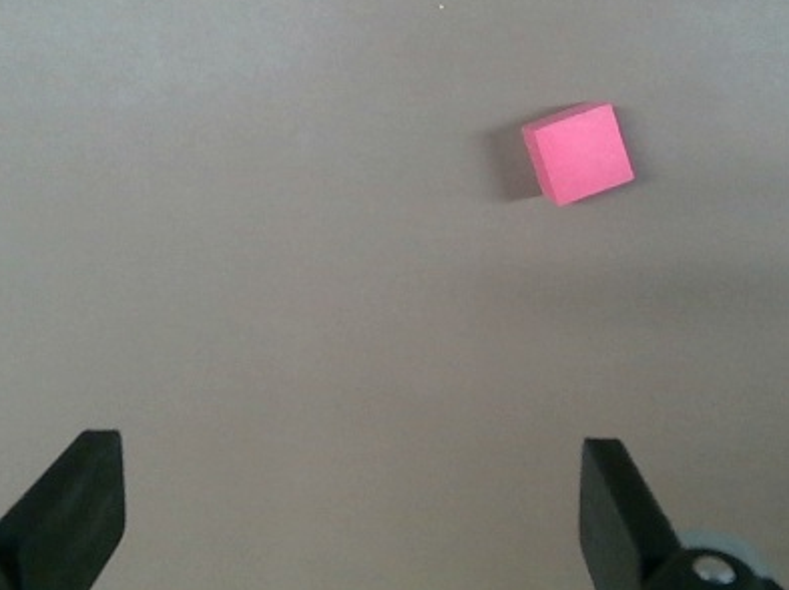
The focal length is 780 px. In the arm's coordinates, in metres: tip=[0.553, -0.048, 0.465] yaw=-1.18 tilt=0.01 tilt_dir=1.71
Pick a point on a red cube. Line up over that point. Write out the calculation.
Red cube: pixel (577, 151)
Going straight down, the gripper lands at: (396, 214)
Gap right in the picture ≈ 0.133 m
Gap up in the picture ≈ 0.052 m
Picture right, in the arm's axes = (cos(yaw), sin(yaw)) = (cos(-1.18), sin(-1.18)) = (0.381, -0.925)
Picture up, in the arm's axes = (-sin(yaw), cos(yaw)) = (0.925, 0.381)
Move = gap right × picture right + gap up × picture up = 0.133 × (0.381, -0.925) + 0.052 × (0.925, 0.381) = (0.099, -0.103) m
New position = tip + move = (0.553, -0.048) + (0.099, -0.103) = (0.652, -0.151) m
Length of the move = √(0.099² + (-0.103)²) = 0.143 m
Lined up before moving (within 0.02 m)? 0.143 ≥ 0.02, so no
